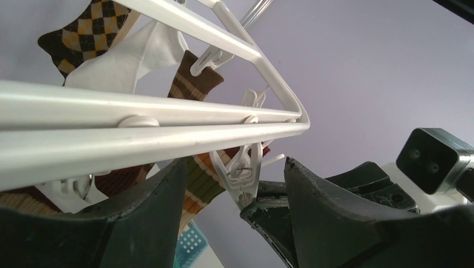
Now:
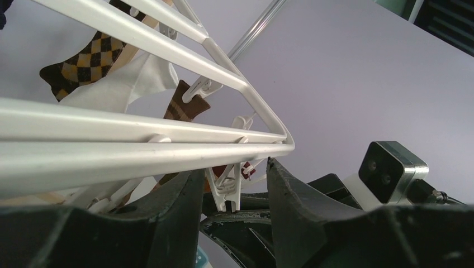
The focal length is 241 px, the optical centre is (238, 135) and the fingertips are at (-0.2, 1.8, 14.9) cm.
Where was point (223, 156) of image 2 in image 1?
[224, 140]
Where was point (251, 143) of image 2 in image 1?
[260, 123]
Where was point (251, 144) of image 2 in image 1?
[259, 124]
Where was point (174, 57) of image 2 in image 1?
[177, 22]
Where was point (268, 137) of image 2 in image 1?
[280, 115]
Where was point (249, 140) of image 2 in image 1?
[257, 119]
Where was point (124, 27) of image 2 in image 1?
out of view
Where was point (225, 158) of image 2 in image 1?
[227, 142]
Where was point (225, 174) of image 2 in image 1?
[238, 162]
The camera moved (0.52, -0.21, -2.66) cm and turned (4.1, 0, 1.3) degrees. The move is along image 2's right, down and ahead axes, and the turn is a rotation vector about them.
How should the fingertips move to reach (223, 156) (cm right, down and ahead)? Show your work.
Same point in image 1: (224, 140)
Lens distortion: small
With the camera's turn undone = (224, 140) rotated by (-4.1, 0, -1.3) degrees = (224, 158)
Shift in y = 158 - 156 = 2 px, too small to triangulate
Estimated depth: about 13.0 cm
Right of the camera = (x - centre x) * depth / focal length = (223 - 238) * 13.0 / 241 = -0.8 cm
Down from the camera = (y - centre y) * depth / focal length = (156 - 135) * 13.0 / 241 = 1.1 cm
Offset = (right, down, depth) - fingertips = (-0.8, 1.1, 13.0) - (-0.2, 1.8, 14.9) = (-0.6, -0.7, -1.9) cm
Between the fingers? no
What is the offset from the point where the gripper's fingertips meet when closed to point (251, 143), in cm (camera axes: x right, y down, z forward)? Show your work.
Same point in image 1: (260, 123)
Lens distortion: small
With the camera's turn undone = (260, 123) rotated by (-4.1, 0, -1.3) degrees = (260, 140)
Shift in x = 260 - 251 = 9 px, too small to triangulate
Estimated depth: about 16.4 cm
Right of the camera = (x - centre x) * depth / focal length = (251 - 238) * 16.4 / 241 = 0.9 cm
Down from the camera = (y - centre y) * depth / focal length = (143 - 135) * 16.4 / 241 = 0.5 cm
Offset = (right, down, depth) - fingertips = (0.9, 0.5, 16.4) - (-0.2, 1.8, 14.9) = (1.1, -1.3, 1.5) cm
Between the fingers? no
